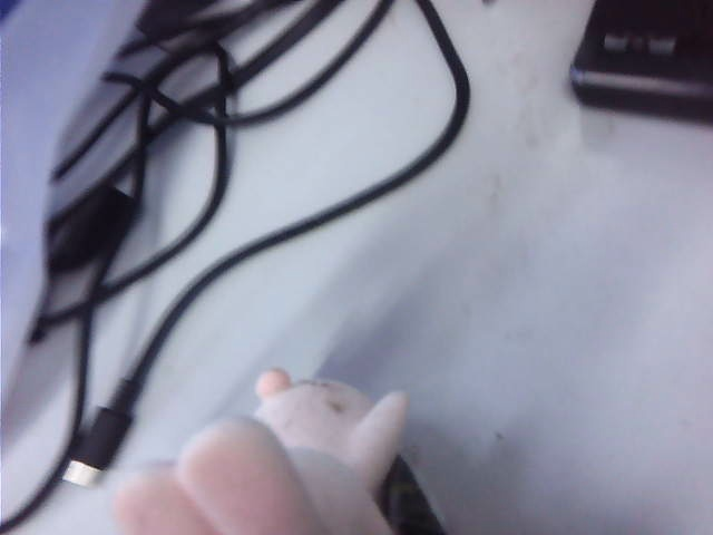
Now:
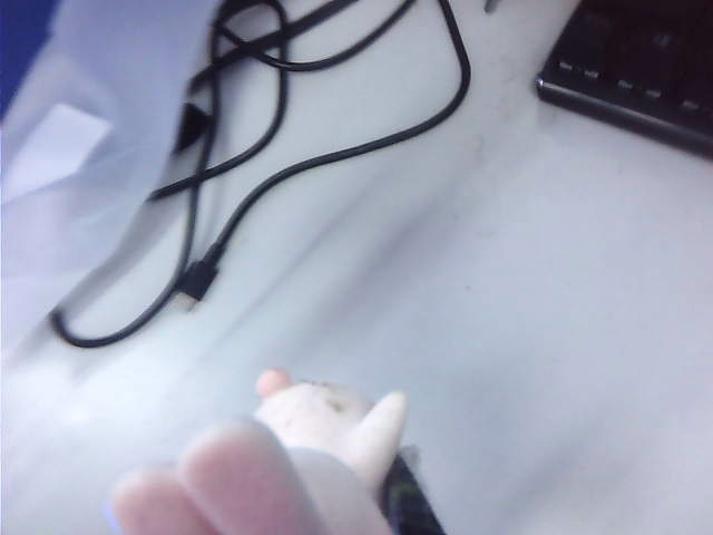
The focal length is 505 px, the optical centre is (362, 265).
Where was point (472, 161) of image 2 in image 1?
[487, 212]
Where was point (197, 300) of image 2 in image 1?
[100, 469]
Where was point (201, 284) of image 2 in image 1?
[105, 445]
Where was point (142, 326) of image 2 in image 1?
[37, 506]
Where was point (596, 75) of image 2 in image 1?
[672, 44]
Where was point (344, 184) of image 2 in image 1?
[302, 270]
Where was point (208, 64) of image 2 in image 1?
[137, 140]
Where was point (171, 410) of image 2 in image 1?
out of view
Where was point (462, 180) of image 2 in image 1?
[474, 244]
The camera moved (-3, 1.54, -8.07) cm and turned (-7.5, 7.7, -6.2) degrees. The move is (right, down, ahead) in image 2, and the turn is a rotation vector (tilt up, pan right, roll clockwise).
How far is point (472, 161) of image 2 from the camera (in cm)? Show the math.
Same point in image 1: (487, 212)
Lens distortion: small
Without the rotation = (487, 212) rotated by (7.5, -7.7, 6.2) degrees = (427, 156)
Parallax in x = 427 - 472 = -45 px
Pixels from centre = 427 - 362 = 65 px
Depth = (focal length * move right - pixels from centre * move ahead) / parallax = (505 * (-3) - 65 * (-8.07)) / (-45) = (-1515 - (-524.55)) / (-45) = -990.45 / (-45) = 22.0 cm
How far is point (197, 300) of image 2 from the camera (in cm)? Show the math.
Same point in image 1: (100, 469)
Lens distortion: small
Without the rotation = (100, 469) rotated by (7.5, -7.7, 6.2) degrees = (2, 376)
Parallax in x = 2 - 197 = -195 px
Pixels from centre = 2 - 362 = -360 px
Depth = (focal length * move right - pixels from centre * move ahead) / parallax = (505 * (-3) - (-360) * (-8.07)) / (-195) = (-1515 - 2905.2) / (-195) = -4420.2 / (-195) = 22.7 cm
